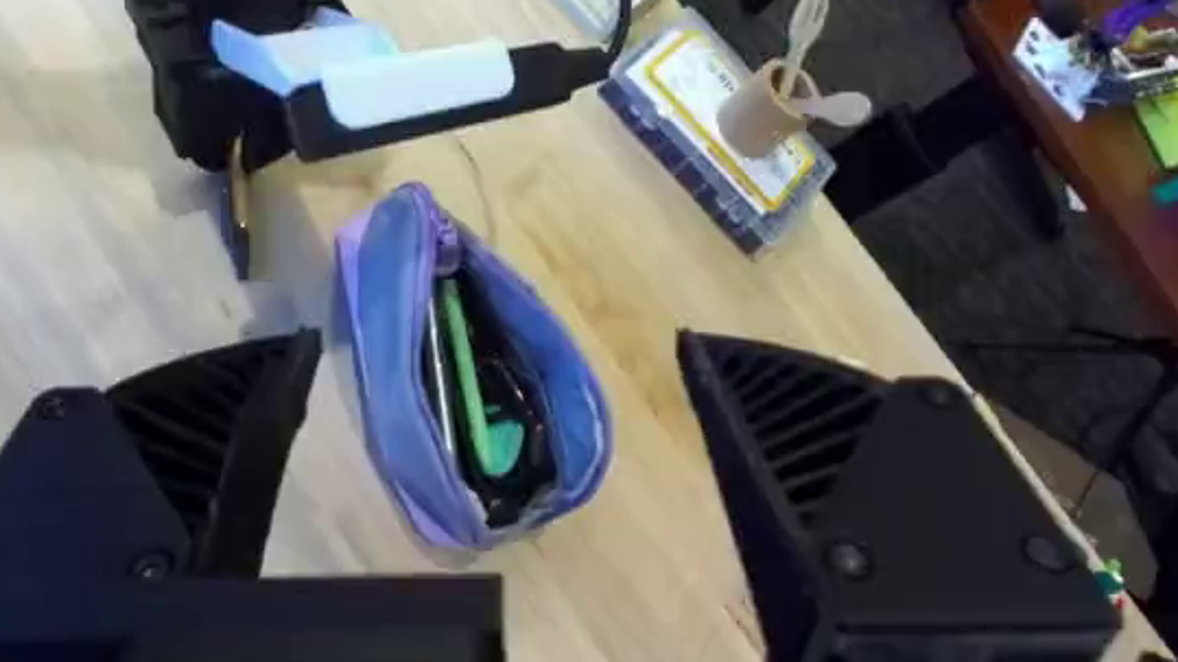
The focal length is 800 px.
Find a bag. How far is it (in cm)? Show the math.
Position in the image: (407, 252)
Edge pixels: (365, 420), (549, 310)
Span in the image = sqrt((549 - 365)^2 + (420 - 310)^2) = 214 px
Actual span ≈ 12.1 cm
Depth = focal length * actual span / span in the image = 800 * 12.1 / 214 = 45.2 cm
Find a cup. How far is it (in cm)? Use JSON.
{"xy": [757, 116], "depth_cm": 63.2}
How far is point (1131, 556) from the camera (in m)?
1.945
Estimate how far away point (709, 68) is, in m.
0.687
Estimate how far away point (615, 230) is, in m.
0.617
